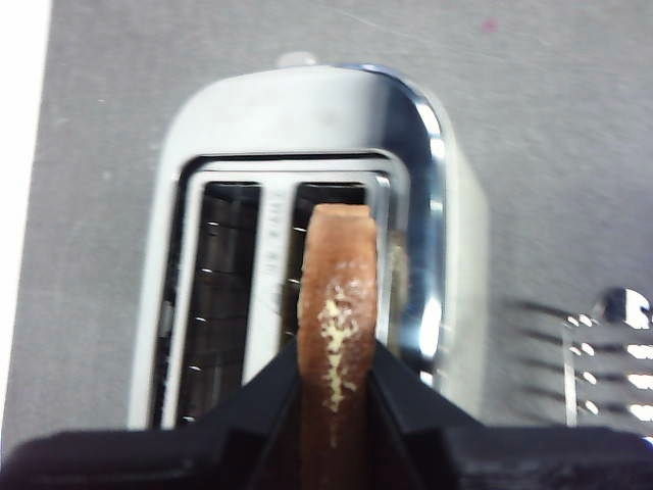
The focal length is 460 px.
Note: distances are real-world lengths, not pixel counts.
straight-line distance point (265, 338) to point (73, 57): 51.6 centimeters
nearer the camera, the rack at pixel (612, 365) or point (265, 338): point (265, 338)
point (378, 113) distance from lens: 20.0 centimeters
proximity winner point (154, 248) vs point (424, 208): point (424, 208)
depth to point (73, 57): 55.7 centimeters
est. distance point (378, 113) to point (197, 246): 11.3 centimeters
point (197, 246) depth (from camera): 23.8 centimeters
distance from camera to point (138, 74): 51.3 centimeters
